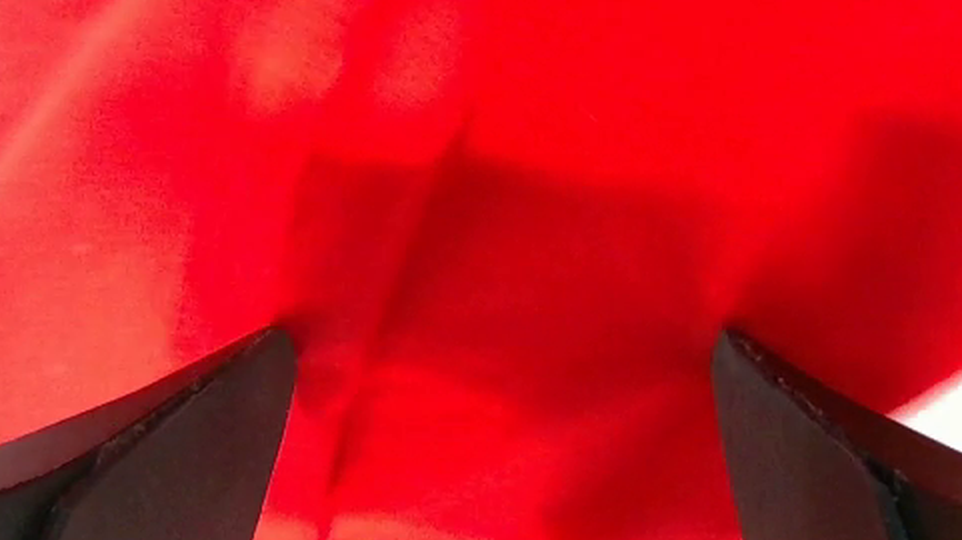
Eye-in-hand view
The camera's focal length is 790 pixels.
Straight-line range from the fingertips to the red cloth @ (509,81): 0.051 metres.
